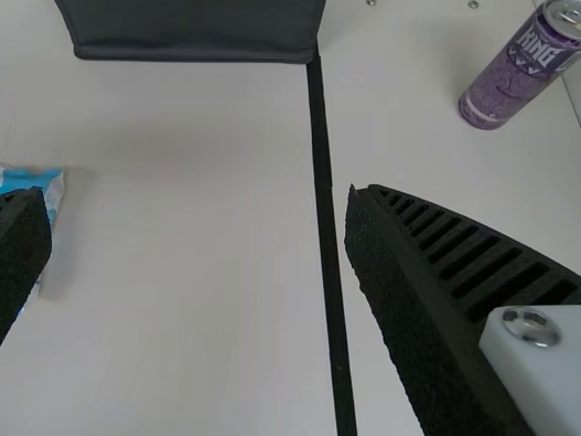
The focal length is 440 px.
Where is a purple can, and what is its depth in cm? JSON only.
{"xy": [545, 46], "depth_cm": 38.2}
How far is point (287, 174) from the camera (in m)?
0.475
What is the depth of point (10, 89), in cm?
51.6
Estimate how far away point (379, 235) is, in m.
0.093
